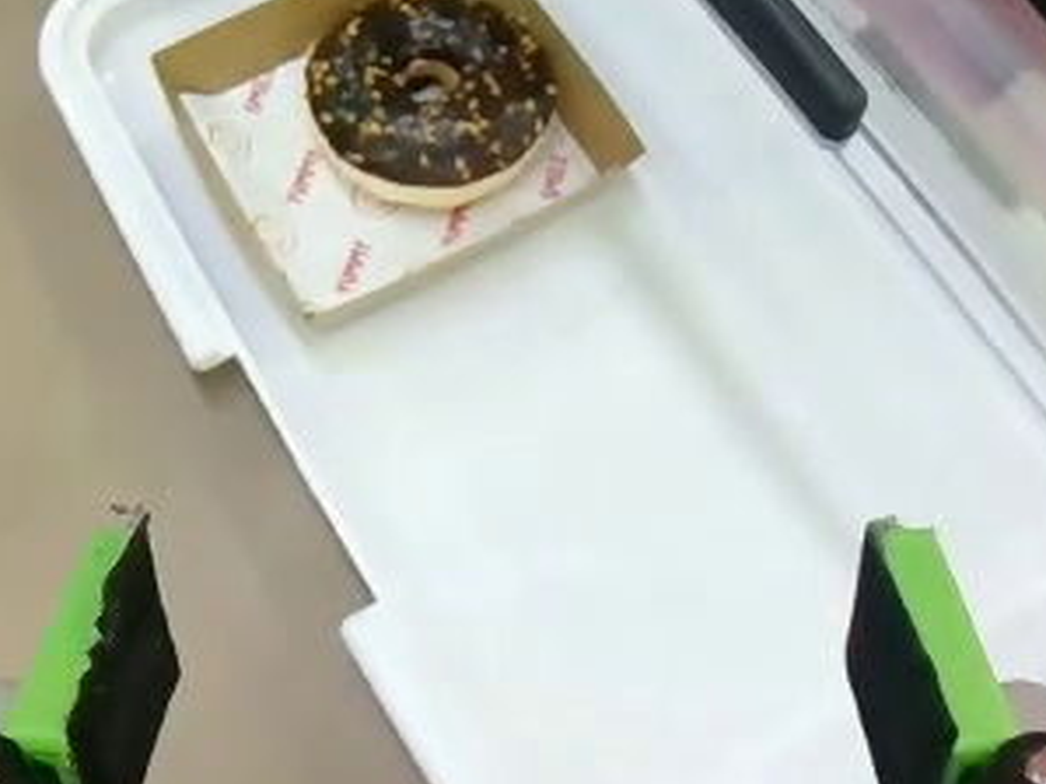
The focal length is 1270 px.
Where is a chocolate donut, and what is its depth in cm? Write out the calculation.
Position in the image: (432, 89)
Edges: (331, 146), (538, 43)
Size in the image = √((538 - 331)² + (146 - 43)²) = 231 px
Real size ≈ 9.0 cm
Distance from the camera = focal length × real size / size in the image = 1270 × 9.0 / 231 = 49.5 cm
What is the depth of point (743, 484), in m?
0.431
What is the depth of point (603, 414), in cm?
44.1
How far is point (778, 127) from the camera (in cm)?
50.6
